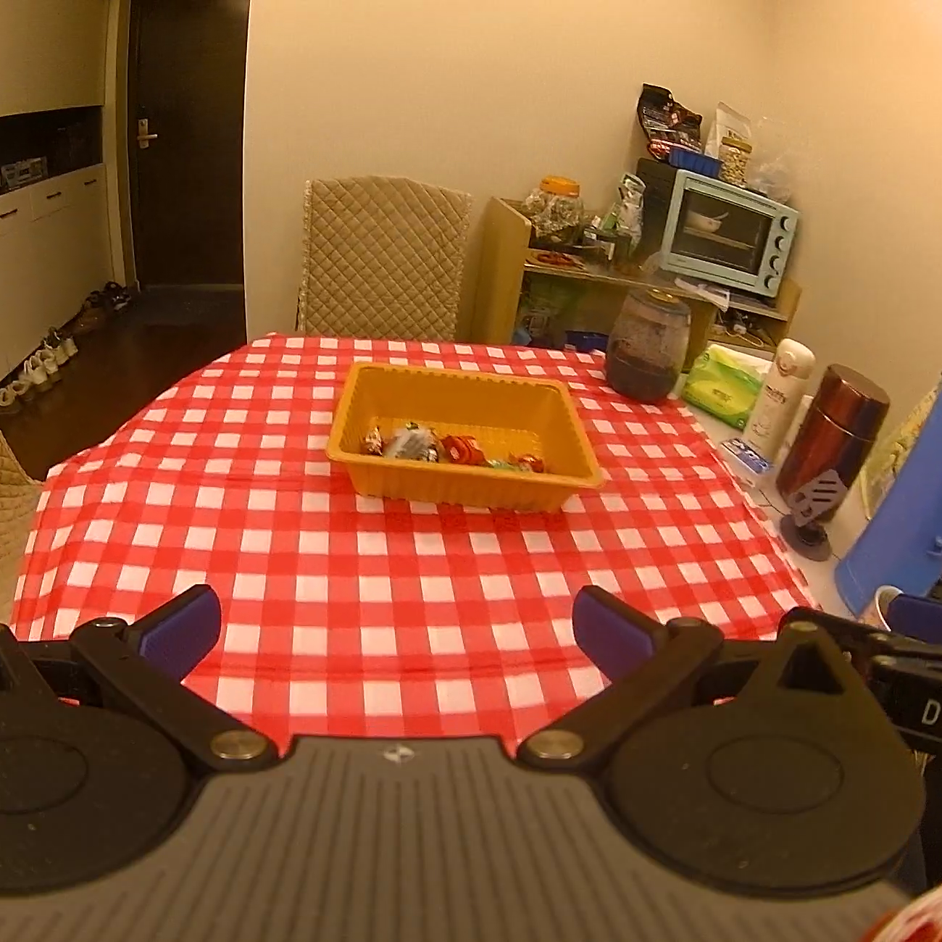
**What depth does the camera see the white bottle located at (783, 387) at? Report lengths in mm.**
Approximately 622 millimetres.

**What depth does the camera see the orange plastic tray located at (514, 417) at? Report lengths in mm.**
Approximately 683 millimetres.

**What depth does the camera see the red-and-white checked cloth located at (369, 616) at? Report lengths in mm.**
Approximately 442 millimetres.

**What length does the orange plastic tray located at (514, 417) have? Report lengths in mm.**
Approximately 275 millimetres.

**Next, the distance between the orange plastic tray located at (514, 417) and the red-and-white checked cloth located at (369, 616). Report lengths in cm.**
Approximately 35 centimetres.

